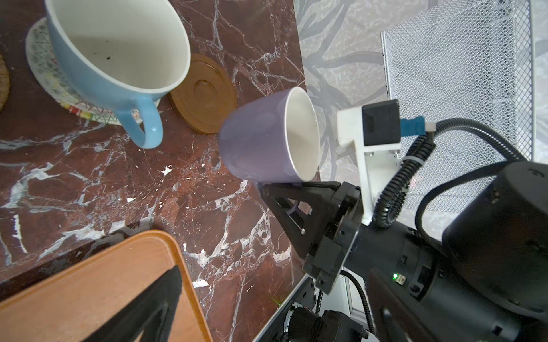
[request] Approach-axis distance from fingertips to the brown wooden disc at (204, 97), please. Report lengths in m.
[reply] Approx. 0.243 metres.
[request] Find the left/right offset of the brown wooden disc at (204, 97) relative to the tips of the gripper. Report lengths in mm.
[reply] 99 millimetres left, roughly.
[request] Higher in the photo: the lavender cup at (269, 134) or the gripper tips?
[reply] The lavender cup at (269, 134) is higher in the photo.
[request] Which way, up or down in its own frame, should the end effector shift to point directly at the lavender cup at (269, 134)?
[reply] Shift up.
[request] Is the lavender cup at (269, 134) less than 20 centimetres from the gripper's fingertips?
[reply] yes
